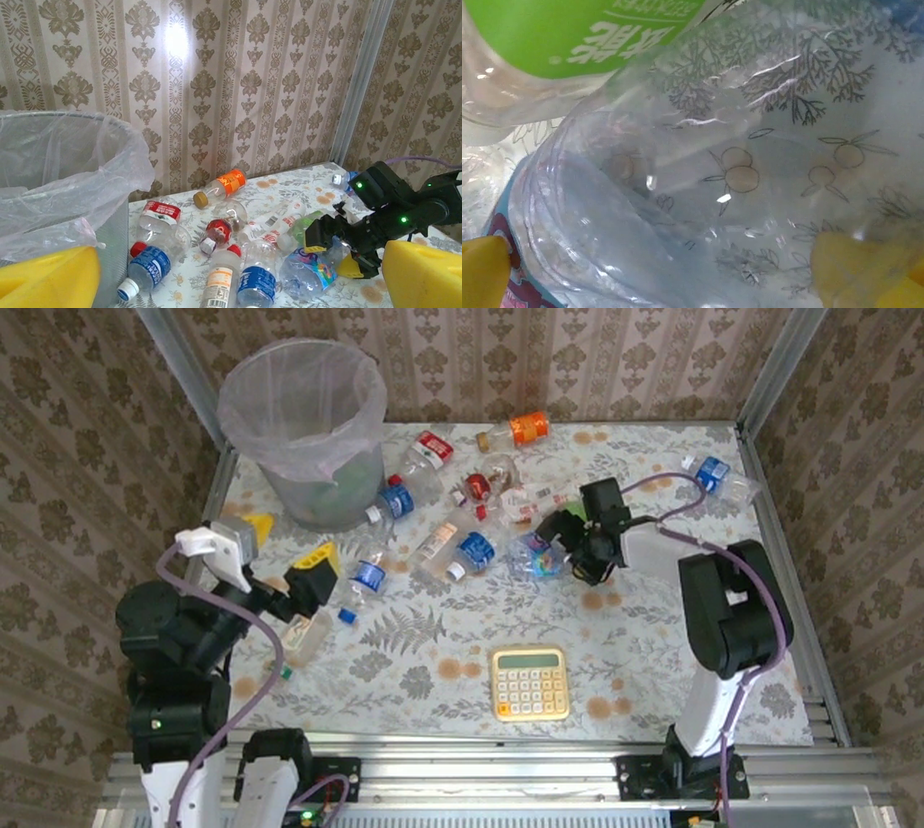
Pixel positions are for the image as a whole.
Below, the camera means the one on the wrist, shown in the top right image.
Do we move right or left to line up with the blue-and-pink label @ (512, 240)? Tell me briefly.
Left, judging by the image.
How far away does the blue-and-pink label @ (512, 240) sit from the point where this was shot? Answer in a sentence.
Its depth is about 9.3 centimeters.
